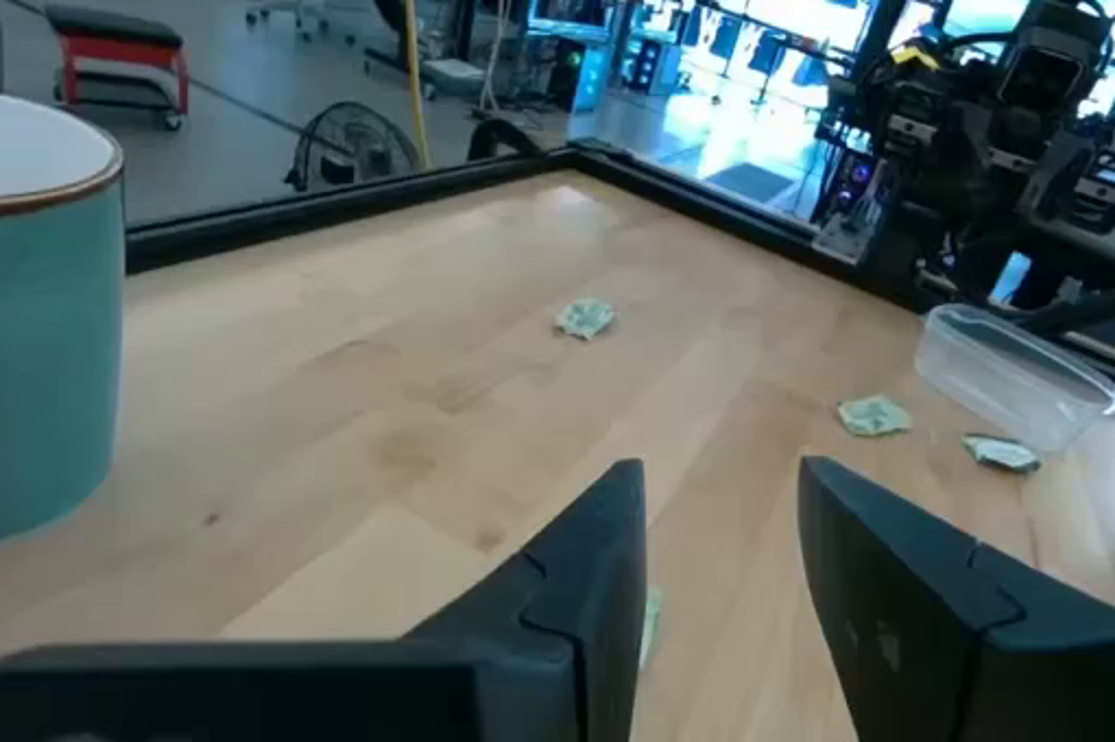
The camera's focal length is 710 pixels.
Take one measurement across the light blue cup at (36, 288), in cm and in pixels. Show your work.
Physical size ~ 13.7 cm
Edges: (36, 105), (36, 524)
Apparent size = 524 - 105 = 419 px
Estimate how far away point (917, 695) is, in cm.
6.9
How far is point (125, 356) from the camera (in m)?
0.321
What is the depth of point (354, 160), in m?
1.704
